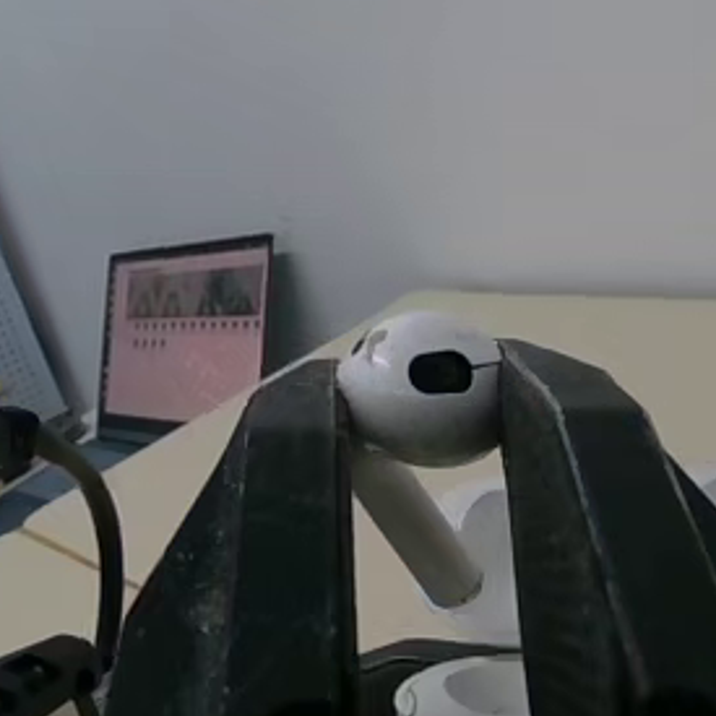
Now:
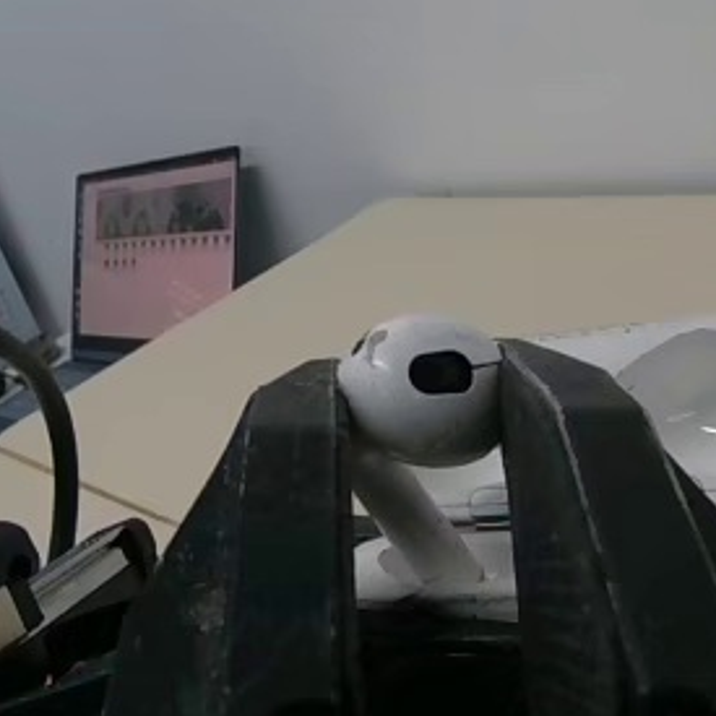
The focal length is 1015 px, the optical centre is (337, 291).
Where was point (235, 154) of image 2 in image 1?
[268, 241]
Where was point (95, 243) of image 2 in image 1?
[125, 322]
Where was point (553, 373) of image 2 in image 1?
on the gripper
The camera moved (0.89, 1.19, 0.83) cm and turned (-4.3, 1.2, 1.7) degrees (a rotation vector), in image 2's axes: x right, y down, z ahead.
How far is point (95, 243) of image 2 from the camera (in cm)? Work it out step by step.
In image 1: (125, 322)
Lens distortion: small
Corrected for the turn = (125, 322) rotated by (4.3, -1.2, -1.7) degrees = (103, 252)
Parallax in y = 252 - 243 = 9 px, too small to triangulate
Depth by eye ≈ 121.7 cm
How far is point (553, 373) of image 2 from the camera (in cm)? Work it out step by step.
In image 1: it moves with the camera, so can't triangulate
Depth by eye ≈ 8.7 cm
